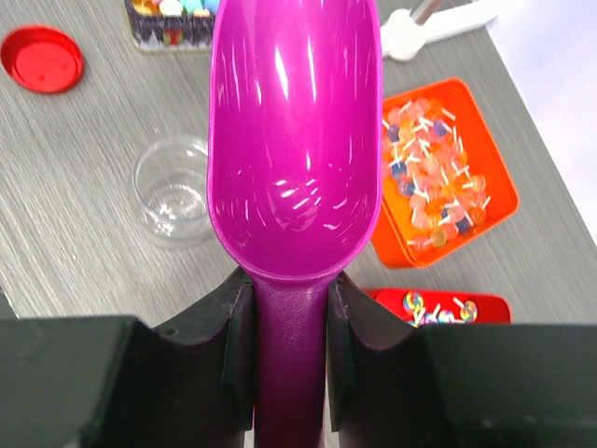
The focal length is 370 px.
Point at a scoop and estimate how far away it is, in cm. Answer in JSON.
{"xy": [295, 189], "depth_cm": 13.4}
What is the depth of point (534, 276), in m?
0.512
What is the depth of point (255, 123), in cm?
12.9
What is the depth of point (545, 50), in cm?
51.8
